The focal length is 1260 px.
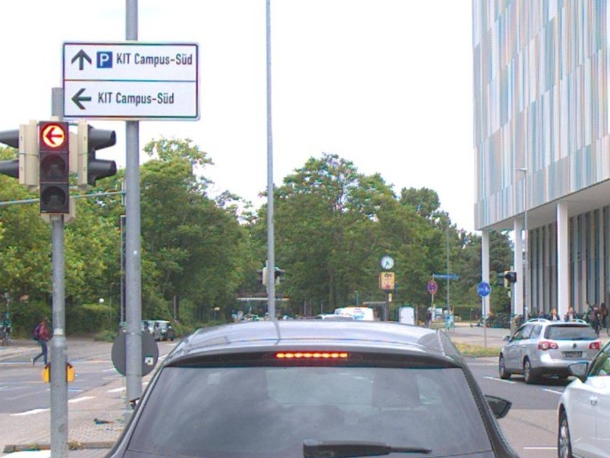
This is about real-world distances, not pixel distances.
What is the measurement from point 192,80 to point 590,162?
56.5m

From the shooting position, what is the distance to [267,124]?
4276 cm

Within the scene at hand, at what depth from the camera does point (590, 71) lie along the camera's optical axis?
70166mm

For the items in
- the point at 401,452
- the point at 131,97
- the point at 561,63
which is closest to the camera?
the point at 401,452

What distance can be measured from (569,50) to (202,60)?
202ft

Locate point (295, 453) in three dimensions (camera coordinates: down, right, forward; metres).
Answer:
(0.71, -0.03, 4.16)

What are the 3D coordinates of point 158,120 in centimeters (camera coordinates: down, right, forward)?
(-130, -184, 1618)

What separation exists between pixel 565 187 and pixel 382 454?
73623 mm

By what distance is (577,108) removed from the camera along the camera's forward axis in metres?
73.1

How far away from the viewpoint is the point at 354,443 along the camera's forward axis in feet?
13.3

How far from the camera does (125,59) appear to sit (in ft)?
53.3

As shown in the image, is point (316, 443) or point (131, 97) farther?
point (131, 97)

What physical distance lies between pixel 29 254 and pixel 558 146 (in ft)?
106

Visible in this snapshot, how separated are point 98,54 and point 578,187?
195 feet

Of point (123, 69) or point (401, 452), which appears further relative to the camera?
point (123, 69)

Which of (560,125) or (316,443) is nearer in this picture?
(316,443)

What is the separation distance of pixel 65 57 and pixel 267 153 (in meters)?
26.4

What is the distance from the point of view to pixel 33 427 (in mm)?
18292

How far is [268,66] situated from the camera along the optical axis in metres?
42.9

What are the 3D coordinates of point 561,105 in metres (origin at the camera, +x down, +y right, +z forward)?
(-7.24, 15.73, 77.03)

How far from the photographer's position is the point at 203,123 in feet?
61.0

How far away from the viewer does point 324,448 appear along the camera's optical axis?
13.5ft

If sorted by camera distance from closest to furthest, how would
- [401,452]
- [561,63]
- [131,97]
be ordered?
[401,452] → [131,97] → [561,63]
